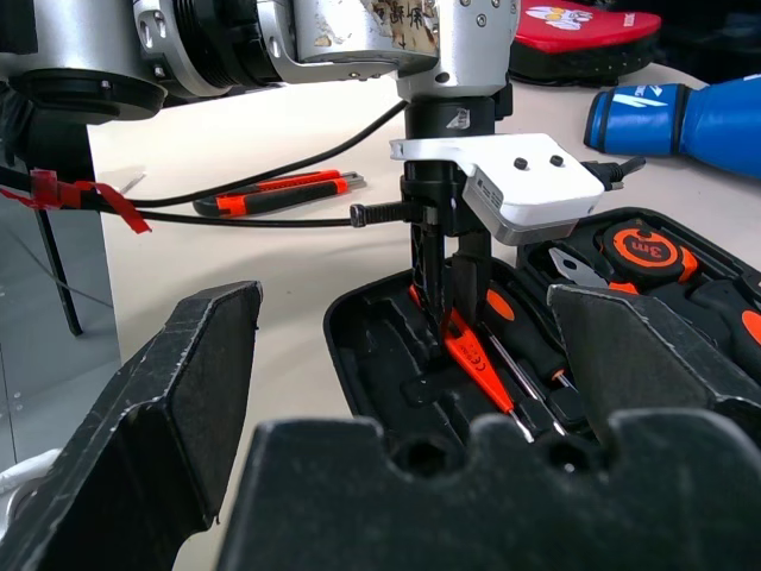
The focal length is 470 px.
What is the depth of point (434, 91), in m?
0.21
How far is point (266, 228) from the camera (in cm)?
39.6
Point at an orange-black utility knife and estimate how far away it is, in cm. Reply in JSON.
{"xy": [278, 189], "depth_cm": 41.8}
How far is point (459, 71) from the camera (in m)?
0.20
